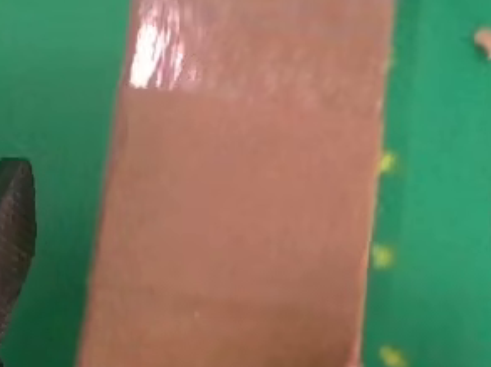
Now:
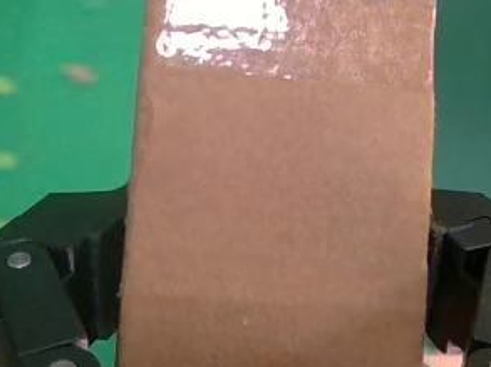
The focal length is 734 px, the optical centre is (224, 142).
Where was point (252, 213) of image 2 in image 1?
moved
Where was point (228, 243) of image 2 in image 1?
moved
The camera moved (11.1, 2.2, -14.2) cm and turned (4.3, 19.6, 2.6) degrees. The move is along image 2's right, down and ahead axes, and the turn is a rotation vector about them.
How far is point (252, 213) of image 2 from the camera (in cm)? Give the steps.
Same point in image 1: it moved, so can't triangulate
Depth ≈ 12.1 cm
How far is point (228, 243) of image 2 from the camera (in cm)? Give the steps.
Same point in image 1: it moved, so can't triangulate
Depth ≈ 12.1 cm
